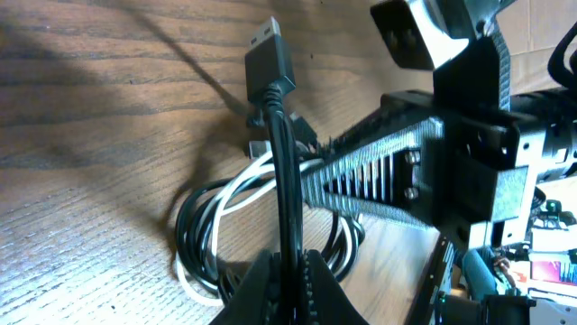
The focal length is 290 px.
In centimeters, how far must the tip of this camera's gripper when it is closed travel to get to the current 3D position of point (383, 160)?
8.3

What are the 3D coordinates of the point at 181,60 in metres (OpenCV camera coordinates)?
(-0.060, -0.056, 0.161)

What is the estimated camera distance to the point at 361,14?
34.9 centimetres

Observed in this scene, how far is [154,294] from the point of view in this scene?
0.478 ft

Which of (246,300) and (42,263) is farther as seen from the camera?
(42,263)

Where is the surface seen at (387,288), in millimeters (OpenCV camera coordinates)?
(131, 170, 395)

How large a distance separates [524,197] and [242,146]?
15.3cm

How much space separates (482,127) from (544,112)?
1.82 inches

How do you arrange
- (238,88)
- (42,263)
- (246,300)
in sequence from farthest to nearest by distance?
(238,88), (42,263), (246,300)

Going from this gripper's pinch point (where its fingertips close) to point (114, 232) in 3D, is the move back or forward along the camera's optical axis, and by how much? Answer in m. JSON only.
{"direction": "forward", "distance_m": 0.037}

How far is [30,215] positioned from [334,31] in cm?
27.9

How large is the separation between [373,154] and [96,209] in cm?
13.0

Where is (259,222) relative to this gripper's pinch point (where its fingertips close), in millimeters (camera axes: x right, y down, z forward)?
(-21, 8, 110)

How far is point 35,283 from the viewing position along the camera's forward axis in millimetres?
110

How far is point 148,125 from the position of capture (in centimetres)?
14.5

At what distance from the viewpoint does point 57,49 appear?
116 mm

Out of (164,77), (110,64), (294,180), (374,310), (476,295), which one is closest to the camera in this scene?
(294,180)

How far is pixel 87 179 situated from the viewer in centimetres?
12.4

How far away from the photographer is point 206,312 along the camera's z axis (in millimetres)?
170

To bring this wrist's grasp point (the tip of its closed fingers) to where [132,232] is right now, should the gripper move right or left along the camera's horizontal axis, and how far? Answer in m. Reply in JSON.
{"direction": "left", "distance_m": 0.074}

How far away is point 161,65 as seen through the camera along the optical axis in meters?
0.151

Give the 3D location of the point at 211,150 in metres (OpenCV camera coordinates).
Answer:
(-0.047, -0.007, 0.175)

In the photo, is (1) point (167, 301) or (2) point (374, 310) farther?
(2) point (374, 310)

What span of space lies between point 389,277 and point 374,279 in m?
0.056

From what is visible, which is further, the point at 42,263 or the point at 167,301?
the point at 167,301

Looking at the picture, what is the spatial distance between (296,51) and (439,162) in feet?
0.501

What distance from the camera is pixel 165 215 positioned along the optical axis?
15.1 centimetres
